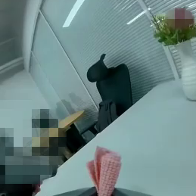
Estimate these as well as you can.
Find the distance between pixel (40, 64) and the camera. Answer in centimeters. roughly 253.1 centimeters
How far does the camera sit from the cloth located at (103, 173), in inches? roughly 3.1 inches
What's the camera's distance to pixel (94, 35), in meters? roughly 1.174 meters
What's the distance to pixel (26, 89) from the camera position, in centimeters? roughly 345.9 centimeters
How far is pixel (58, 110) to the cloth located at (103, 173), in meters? roughly 3.282 meters
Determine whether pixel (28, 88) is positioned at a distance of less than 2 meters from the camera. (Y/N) N
